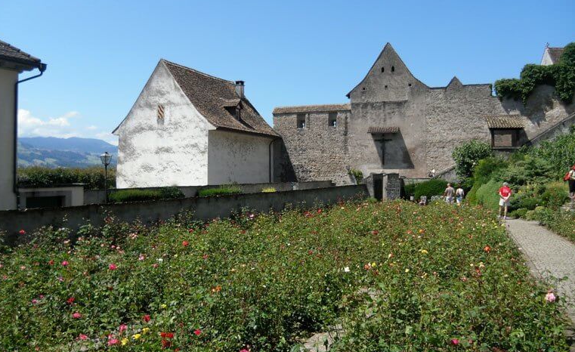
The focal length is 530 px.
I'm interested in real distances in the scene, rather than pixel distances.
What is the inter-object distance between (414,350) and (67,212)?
29.3 ft

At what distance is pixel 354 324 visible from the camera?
4937 mm

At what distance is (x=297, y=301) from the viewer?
5.90 meters

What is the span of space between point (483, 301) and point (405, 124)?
34042mm

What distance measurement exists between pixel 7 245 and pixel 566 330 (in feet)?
30.0

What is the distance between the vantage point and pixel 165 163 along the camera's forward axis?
30368mm

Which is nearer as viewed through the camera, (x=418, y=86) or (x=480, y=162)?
(x=480, y=162)

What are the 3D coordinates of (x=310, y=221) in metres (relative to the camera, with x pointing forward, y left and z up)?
(13.88, -0.62, -1.20)

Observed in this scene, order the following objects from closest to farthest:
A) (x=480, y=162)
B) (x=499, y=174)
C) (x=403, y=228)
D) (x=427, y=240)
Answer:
(x=427, y=240)
(x=403, y=228)
(x=499, y=174)
(x=480, y=162)

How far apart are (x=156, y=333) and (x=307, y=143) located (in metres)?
35.8

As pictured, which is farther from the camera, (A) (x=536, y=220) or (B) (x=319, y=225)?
(A) (x=536, y=220)

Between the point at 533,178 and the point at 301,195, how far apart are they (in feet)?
34.1

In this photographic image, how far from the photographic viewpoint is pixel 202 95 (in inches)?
1243

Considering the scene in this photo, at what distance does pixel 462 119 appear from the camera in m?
37.2

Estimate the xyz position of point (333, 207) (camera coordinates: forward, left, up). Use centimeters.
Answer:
(1986, -174, -118)

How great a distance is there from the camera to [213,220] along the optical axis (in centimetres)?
1339

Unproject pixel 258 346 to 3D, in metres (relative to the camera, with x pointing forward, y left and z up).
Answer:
(5.25, 0.29, -1.70)

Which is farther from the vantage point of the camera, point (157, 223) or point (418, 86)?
point (418, 86)

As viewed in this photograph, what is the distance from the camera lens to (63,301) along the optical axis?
6147 mm

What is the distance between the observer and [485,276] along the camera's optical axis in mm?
6050

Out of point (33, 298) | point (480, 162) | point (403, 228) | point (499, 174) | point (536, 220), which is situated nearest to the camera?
point (33, 298)

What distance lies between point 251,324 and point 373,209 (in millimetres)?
12712

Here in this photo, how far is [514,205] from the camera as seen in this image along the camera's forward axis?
20.4m
